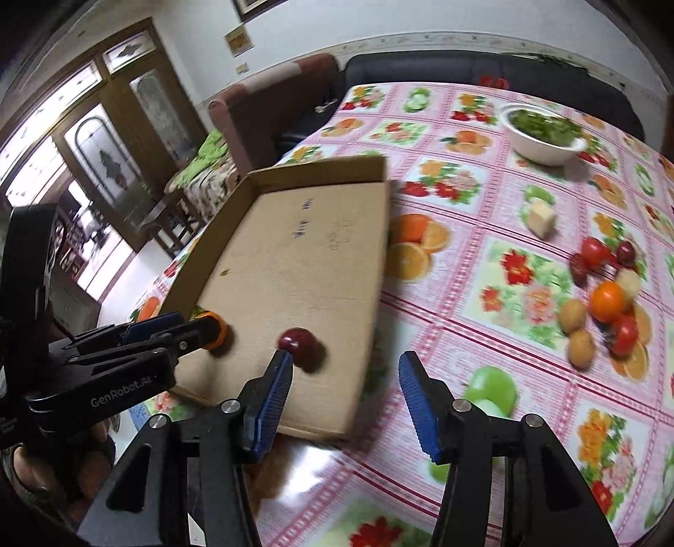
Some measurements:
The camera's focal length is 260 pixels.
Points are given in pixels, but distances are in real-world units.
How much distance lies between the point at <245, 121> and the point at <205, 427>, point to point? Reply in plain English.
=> In the real scene, the point at <245, 121> and the point at <205, 427> are separated by 142.1 centimetres, point to point.
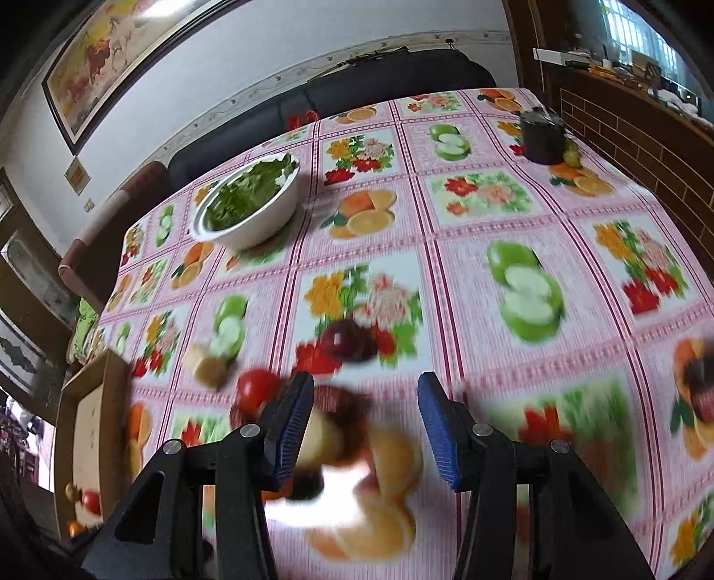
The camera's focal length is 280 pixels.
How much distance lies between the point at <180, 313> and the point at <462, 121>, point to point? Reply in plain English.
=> In the real scene, the point at <180, 313> and the point at <462, 121> are separated by 44.9 centimetres, point to point.
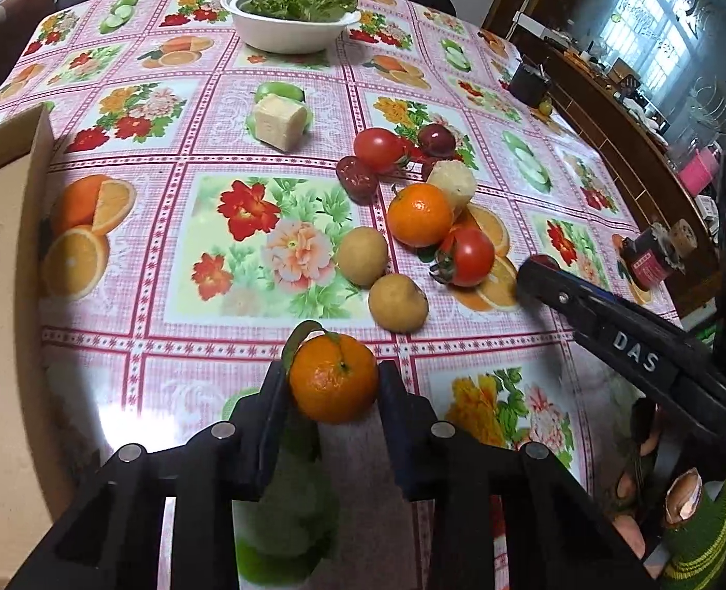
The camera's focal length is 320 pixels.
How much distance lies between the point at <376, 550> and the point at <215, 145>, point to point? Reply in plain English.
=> In the real scene, the point at <376, 550> and the point at <215, 145> are separated by 24.2 centimetres, point to point.
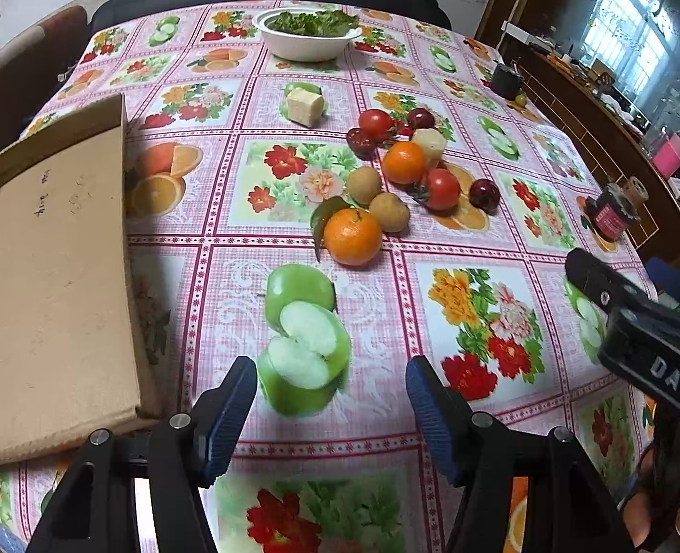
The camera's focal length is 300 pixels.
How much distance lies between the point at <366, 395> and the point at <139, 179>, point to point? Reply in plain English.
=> In the real scene, the point at <366, 395> and the point at <139, 179> are separated by 22.8 centimetres, point to point.
